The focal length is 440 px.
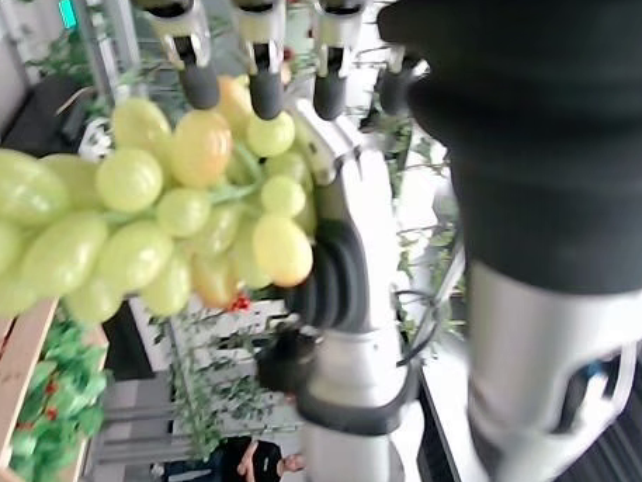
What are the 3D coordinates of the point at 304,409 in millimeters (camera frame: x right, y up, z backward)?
(-11, -105, -272)

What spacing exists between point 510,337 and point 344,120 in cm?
14.8

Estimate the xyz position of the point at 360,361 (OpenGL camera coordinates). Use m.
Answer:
(0.022, -0.070, -0.253)

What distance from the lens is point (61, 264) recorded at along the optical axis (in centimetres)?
12.4

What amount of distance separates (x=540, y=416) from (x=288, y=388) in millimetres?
195

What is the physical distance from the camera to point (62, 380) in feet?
2.56

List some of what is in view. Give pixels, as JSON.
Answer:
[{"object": "green grapes", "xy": [111, 233]}]

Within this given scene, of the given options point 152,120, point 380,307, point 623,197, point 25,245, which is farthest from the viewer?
point 380,307

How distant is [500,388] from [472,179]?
0.177ft

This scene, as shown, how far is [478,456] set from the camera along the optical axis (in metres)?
0.13

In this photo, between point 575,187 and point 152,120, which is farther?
point 152,120

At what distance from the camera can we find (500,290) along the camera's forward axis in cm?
8.3

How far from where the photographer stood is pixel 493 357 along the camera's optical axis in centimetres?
9.5

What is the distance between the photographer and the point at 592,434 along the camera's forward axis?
10.7 cm

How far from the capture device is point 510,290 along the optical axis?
8.1cm

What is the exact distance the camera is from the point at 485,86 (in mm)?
61

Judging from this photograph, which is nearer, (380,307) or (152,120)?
(152,120)

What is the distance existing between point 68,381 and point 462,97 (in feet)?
3.02
